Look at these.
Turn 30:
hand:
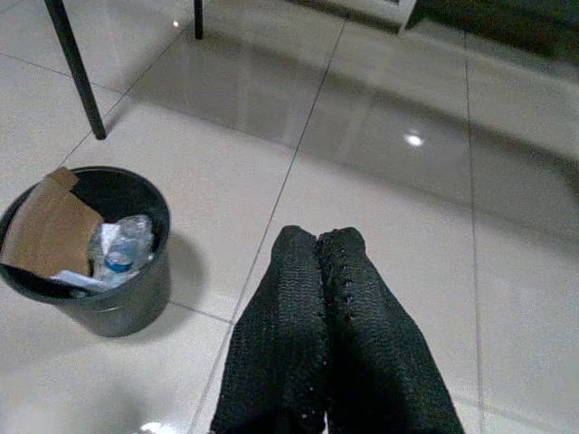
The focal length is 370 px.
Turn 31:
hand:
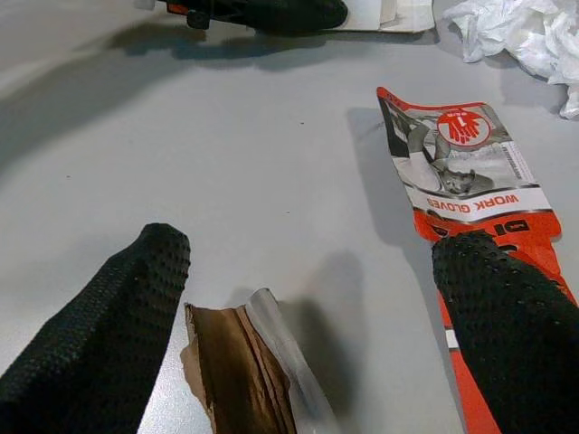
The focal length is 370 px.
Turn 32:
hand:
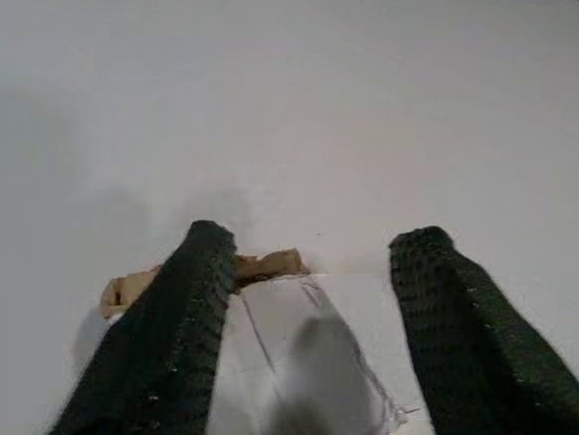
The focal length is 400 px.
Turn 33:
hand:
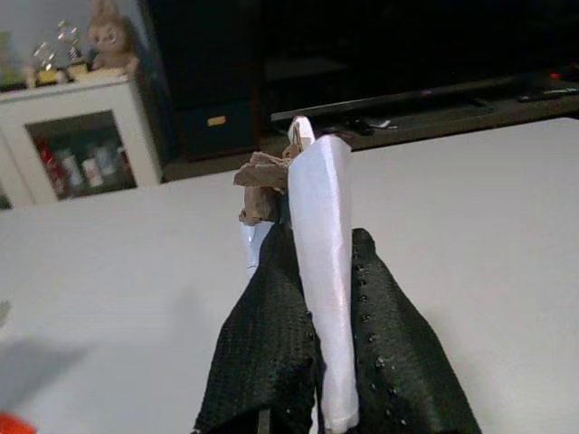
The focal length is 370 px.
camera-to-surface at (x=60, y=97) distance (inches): 39
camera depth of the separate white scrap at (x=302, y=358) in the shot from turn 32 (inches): 4
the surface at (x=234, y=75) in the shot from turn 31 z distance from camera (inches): 8
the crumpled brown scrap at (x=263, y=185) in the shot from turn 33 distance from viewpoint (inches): 4
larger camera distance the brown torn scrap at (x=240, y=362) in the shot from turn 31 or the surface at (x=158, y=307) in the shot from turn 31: brown torn scrap at (x=240, y=362) in the shot from turn 31
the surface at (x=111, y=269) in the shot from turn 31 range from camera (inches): 3
